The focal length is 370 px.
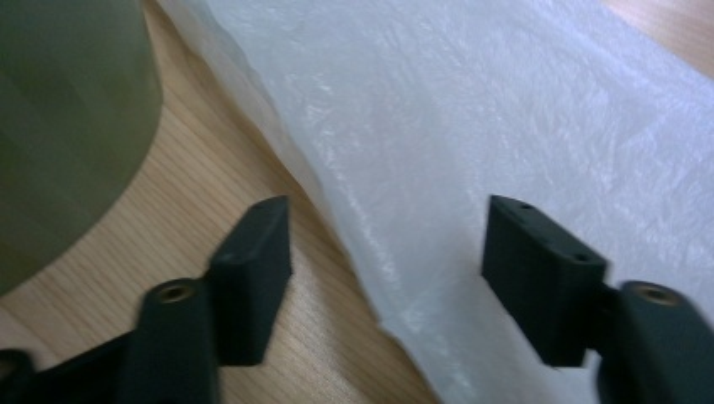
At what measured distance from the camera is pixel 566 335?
0.070m

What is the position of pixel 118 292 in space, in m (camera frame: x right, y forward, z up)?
(-0.068, 0.105, -0.026)

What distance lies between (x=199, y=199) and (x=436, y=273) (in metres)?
0.082

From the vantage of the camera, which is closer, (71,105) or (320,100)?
(71,105)

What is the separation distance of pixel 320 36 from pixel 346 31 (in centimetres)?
1.3

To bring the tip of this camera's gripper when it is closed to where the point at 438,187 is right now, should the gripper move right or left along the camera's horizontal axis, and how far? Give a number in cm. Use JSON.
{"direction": "right", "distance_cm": 2.2}

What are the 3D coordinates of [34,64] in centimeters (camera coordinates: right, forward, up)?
(-6.9, 7.8, 2.9)

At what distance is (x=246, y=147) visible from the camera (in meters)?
0.135

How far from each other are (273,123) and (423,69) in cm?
7.4

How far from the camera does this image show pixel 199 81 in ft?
0.484

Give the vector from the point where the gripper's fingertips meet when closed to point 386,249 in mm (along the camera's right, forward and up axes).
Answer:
(1, 9, -9)

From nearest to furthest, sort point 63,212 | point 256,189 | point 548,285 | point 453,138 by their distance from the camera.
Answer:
point 548,285, point 63,212, point 256,189, point 453,138

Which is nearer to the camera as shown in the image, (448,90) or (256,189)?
(256,189)

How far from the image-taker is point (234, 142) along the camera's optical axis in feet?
0.444

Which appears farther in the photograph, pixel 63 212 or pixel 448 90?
pixel 448 90

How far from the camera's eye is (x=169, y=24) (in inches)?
6.40

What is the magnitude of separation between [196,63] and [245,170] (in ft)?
0.195

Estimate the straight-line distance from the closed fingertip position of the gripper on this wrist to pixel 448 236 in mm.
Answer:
27

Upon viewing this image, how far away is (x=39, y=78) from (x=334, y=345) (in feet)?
0.317

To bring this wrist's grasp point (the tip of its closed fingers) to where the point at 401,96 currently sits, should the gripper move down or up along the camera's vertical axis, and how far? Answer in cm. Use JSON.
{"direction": "up", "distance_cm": 5.1}

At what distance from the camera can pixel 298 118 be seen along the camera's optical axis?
0.144 m

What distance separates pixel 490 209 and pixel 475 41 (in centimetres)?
12.5

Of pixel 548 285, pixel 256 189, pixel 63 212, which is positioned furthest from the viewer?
pixel 256 189

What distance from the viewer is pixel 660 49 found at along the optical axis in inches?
7.80

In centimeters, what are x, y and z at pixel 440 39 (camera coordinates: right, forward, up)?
(4.1, 17.9, 7.9)

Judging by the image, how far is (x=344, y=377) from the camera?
0.332 feet

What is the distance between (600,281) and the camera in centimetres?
6.7
